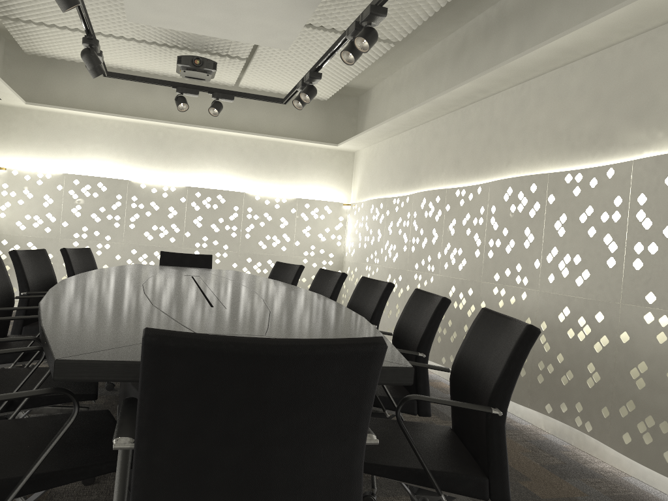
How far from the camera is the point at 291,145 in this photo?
654 cm

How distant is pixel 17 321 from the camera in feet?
9.64

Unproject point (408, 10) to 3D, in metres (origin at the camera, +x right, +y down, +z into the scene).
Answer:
(0.49, -1.57, 3.79)

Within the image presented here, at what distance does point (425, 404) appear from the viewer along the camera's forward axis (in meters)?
2.13

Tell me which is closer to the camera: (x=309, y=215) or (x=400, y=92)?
(x=400, y=92)

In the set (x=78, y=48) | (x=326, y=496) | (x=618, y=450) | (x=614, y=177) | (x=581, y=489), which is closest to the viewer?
(x=326, y=496)

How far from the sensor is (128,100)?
604 cm

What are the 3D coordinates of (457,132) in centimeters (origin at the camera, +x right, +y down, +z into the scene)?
(94, -89, 438)

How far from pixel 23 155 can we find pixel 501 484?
19.0 ft

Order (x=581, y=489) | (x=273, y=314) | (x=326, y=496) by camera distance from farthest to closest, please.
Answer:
(x=581, y=489) → (x=273, y=314) → (x=326, y=496)

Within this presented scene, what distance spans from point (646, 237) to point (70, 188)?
518 cm

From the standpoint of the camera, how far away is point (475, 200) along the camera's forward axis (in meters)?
3.93

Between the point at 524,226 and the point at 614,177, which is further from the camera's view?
the point at 524,226

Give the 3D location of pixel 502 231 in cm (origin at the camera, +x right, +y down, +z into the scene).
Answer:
(104, -12, 357)

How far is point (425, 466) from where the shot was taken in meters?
1.39

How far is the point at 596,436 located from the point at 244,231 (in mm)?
4333

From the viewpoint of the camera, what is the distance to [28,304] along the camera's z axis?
2.96 metres

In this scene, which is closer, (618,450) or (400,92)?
(618,450)

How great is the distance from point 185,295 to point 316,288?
148cm

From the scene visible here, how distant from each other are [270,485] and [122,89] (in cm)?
582

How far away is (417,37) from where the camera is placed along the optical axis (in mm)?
4744

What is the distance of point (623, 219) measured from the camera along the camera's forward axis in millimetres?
2643

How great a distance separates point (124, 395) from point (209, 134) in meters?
4.54
